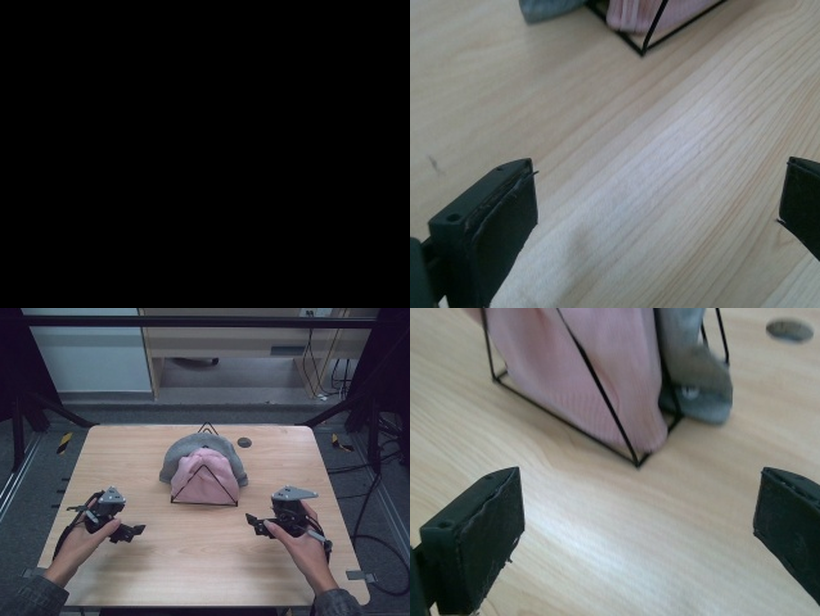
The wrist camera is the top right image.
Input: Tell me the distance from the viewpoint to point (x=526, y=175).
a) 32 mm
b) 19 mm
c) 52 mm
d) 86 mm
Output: d
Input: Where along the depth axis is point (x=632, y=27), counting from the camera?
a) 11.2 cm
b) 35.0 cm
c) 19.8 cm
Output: c
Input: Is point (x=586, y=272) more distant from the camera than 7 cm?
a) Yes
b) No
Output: a
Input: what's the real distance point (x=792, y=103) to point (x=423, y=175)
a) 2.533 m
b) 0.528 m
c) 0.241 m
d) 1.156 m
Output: c
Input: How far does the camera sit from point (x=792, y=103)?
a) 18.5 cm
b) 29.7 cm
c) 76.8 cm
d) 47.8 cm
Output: a
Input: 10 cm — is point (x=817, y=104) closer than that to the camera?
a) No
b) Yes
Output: a
